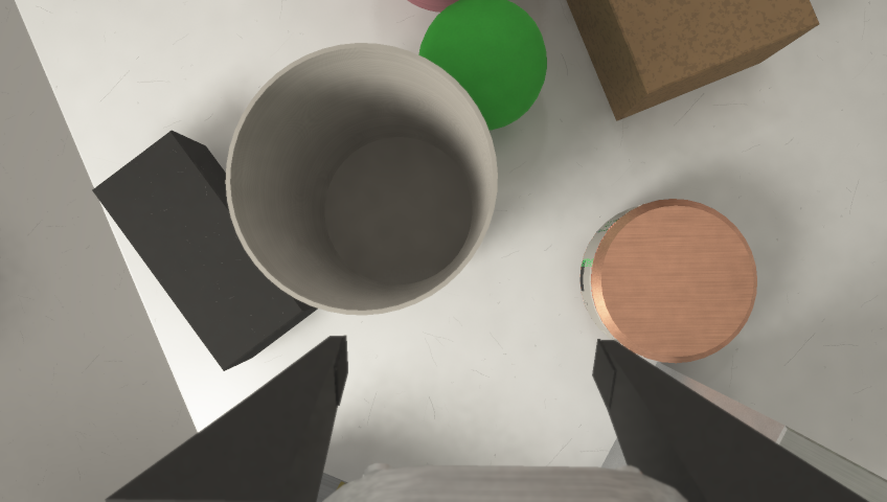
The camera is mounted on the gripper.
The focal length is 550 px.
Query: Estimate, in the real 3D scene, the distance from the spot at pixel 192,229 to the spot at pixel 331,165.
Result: 7.9 cm
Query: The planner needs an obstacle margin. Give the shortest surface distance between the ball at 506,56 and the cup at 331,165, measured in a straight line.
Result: 0.8 cm
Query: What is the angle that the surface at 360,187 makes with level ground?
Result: 0 degrees
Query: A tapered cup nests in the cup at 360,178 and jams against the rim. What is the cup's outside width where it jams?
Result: 9.3 cm
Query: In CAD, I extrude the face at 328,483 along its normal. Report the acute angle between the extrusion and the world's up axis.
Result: 90 degrees
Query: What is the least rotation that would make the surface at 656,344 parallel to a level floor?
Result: 0 degrees
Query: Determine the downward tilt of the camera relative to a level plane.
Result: 88 degrees
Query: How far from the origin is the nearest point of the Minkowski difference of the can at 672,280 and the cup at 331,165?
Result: 6.3 cm
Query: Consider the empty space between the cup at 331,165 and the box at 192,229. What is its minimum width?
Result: 2.2 cm
